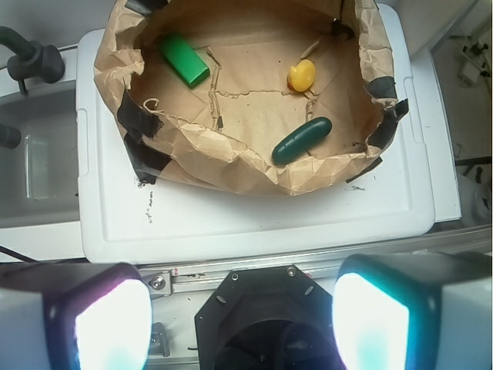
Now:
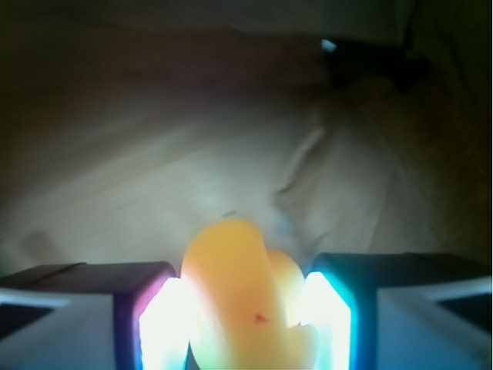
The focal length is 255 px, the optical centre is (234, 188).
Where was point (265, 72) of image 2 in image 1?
[309, 21]
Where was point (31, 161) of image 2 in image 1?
[221, 25]
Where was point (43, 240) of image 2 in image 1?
[215, 54]
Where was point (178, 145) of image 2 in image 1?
[272, 36]
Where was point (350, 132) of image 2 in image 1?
[331, 51]
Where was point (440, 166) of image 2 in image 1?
[356, 69]
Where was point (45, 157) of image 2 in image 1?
[226, 25]
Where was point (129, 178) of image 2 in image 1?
[251, 42]
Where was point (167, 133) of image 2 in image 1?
[269, 31]
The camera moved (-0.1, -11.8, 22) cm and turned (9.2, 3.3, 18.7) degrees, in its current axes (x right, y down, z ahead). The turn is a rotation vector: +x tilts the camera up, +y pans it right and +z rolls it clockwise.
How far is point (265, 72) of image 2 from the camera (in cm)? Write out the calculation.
Same point in image 1: (309, 21)
Lens distortion: too large to triangulate
Estimated depth ≈ 10.7 cm
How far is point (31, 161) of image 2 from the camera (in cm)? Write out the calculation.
Same point in image 1: (221, 25)
Lens distortion: too large to triangulate
Estimated depth ≈ 10.2 cm
